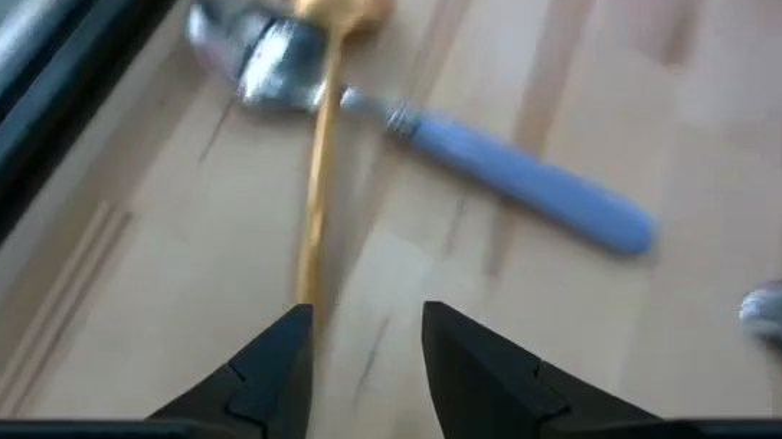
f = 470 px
Tell me how far the end effector's fingertips are from the gold spoon seen at 317,169. In centimeters, please. -> 5 cm.
Tell me how far the end effector's fingertips are from the blue-handled spoon seen at 501,160. In centimeters, please. -> 7 cm.
